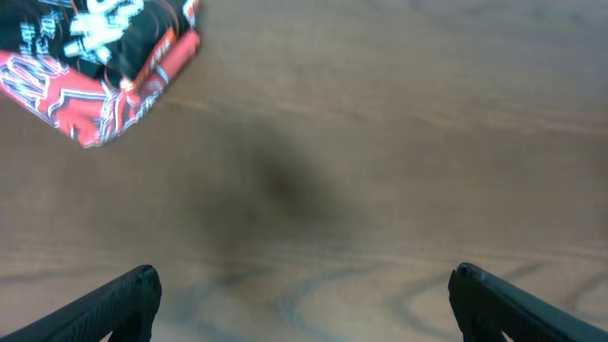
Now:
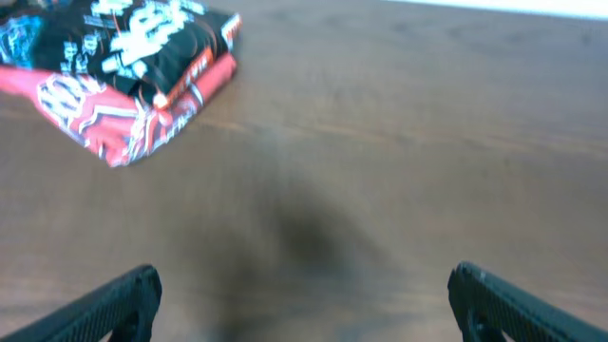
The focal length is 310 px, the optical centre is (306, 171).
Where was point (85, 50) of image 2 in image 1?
[43, 33]
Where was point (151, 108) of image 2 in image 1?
[118, 91]
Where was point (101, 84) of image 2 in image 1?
[64, 66]
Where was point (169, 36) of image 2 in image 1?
[130, 20]
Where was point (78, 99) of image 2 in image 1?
[42, 81]
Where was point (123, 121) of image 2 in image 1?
[92, 103]
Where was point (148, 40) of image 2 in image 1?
[108, 23]
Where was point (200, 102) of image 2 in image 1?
[166, 81]
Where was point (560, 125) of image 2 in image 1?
[499, 102]
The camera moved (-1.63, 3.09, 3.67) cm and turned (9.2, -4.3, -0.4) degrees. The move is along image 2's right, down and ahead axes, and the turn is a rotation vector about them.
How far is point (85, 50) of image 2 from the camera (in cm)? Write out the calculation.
Match in image 1: (43, 33)
Lens distortion: small
Without the rotation = (43, 33) rotated by (-9.2, 4.3, 0.4) degrees = (94, 93)
Shift in y = 93 − 50 = 43 px
Pixels from centre = 93 − 171 = -78 px
Depth = (focal length × move down − pixels from centre × move ahead) / shift = (310 × 3.09 − (-78) × 3.67) / 43 = (957.9 − (-286.26)) / 43 = 1244.16 / 43 = 28.9 cm
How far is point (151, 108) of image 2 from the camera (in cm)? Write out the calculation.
Match in image 1: (118, 91)
Lens distortion: small
Without the rotation = (118, 91) rotated by (-9.2, 4.3, 0.4) degrees = (153, 143)
Shift in y = 143 − 108 = 35 px
Pixels from centre = 143 − 171 = -28 px
Depth = (focal length × move down − pixels from centre × move ahead) / shift = (310 × 3.09 − (-28) × 3.67) / 35 = (957.9 − (-102.76)) / 35 = 1060.66 / 35 = 30.3 cm
